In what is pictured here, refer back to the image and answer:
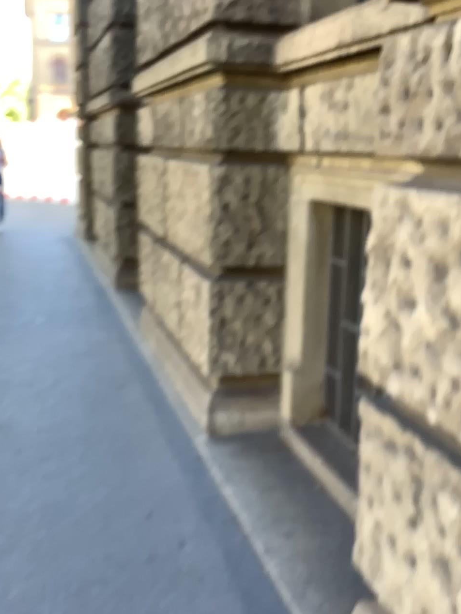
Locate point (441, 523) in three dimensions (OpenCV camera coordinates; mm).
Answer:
(411, 422, 1521)

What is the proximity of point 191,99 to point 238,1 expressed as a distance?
0.64 m

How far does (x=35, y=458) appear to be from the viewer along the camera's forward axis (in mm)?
3486

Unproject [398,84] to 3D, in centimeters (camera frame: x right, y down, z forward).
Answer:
(35, -46, 165)

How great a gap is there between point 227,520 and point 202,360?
0.99 m

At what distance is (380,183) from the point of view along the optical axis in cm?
252

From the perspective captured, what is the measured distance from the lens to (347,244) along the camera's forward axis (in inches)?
129

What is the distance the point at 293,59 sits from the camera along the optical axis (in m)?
3.06

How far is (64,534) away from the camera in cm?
279

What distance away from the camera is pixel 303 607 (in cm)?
231

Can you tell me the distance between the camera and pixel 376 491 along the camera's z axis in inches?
70.7

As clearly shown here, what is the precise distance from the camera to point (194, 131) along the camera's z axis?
3841 millimetres

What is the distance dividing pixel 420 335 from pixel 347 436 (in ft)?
5.81

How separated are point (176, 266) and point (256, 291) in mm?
729

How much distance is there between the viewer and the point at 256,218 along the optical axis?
11.5 ft

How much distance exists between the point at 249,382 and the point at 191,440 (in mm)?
388

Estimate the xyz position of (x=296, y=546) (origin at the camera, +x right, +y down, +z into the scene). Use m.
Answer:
(0.23, 0.81, 2.67)
